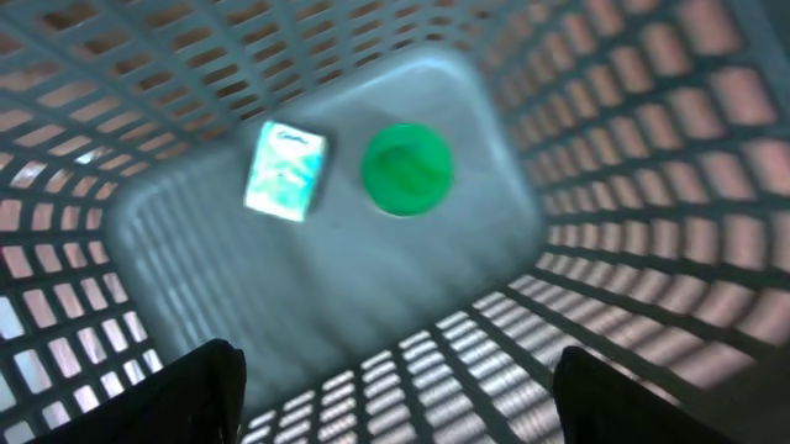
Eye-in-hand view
Question: Someone who gets it wrong says the teal packet at [291, 148] is on which side of the gripper in the camera view, right or left?
Answer: Right

Question: In a vertically flipped version of this photo, is the basket at [599, 244] on the right or left?
Answer: Right

